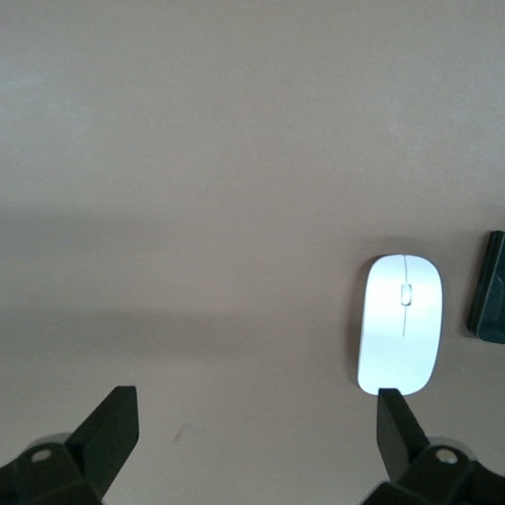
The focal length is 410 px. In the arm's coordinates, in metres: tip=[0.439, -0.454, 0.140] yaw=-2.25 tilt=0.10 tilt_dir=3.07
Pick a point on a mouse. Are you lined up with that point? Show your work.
Mouse: at (402, 295)
Spot straight below the gripper: (259, 306)
Offset right in the picture ≈ 0.102 m
Offset up in the picture ≈ 0.012 m
Picture right, in the arm's axes = (cos(yaw), sin(yaw)) = (cos(-2.25), sin(-2.25)) = (-0.628, -0.778)
Picture up, in the arm's axes = (-sin(yaw), cos(yaw)) = (0.778, -0.628)
Move = offset right * picture right + offset up * picture up = 0.102 * (-0.628, -0.778) + 0.012 * (0.778, -0.628) = (-0.055, -0.087) m
Goal = tip + move = (0.439, -0.454) + (-0.055, -0.087) = (0.384, -0.541) m
Distance to move = sqrt((-0.055)^2 + (-0.087)^2) = 0.103 m
Lined up (within 0.02 m)? 0.103 >= 0.02, so no
